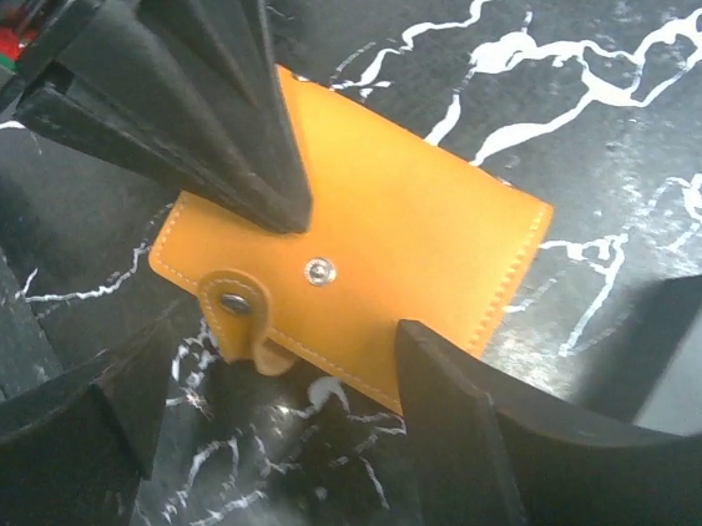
the orange cover at column 427, row 232 side relative to gripper (left/right) ... right
the orange cover at column 427, row 232 camera distance ... 158 mm
